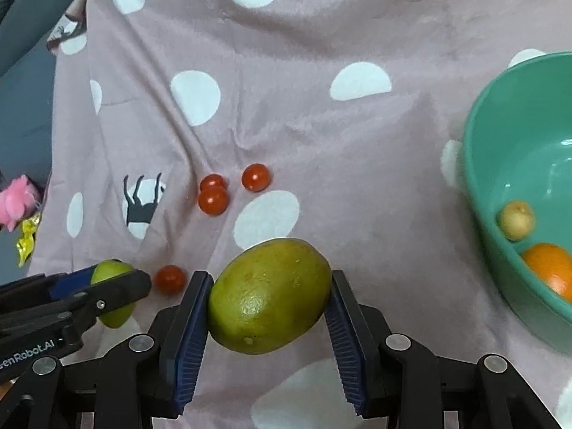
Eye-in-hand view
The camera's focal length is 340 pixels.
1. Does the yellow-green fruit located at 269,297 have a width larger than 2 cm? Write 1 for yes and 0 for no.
1
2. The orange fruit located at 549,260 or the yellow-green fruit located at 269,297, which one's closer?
The yellow-green fruit.
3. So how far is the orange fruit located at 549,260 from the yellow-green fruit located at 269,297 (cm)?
~14.6 cm.
